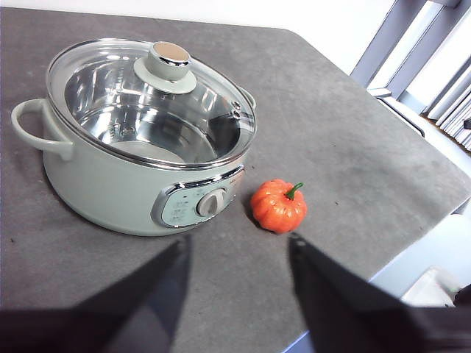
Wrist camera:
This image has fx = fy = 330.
the knob at (x=210, y=205) forward separation from the fingertips along the tool axis: 22.3 cm
gripper centering move for the lid: left by 13.7 cm, up by 0.7 cm
the pumpkin offset from the jaw tips along pointing direction: 31.2 cm
side offset from the fingertips to the knob at (x=210, y=205): left by 3.4 cm
gripper advance needed to reach the pot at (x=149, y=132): 38.6 cm
the pot offset left or right of the jaws: left by 13.8 cm
